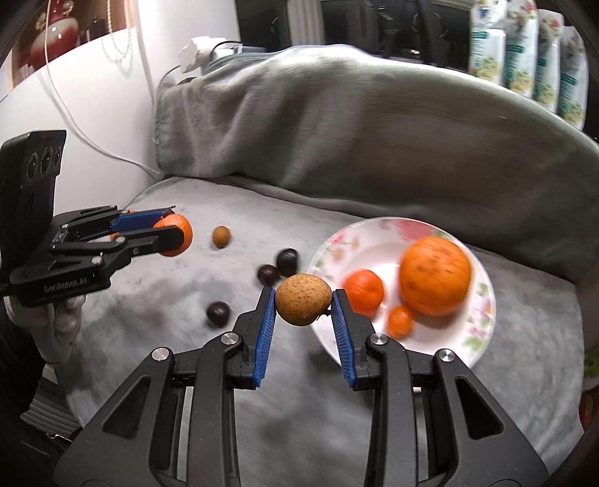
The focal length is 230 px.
How far is the spot at pixel (191, 341) from where the picture was taken? Answer in a sentence. It's roughly 0.190 meters from the lens.
Could you estimate how far the spot at pixel (119, 339) is from the camera? Tell me briefly. Depth: 0.184 meters.
Is the spot at pixel (382, 222) nearer to the point the photo was taken from than the spot at pixel (284, 212)? (Y/N) Y.
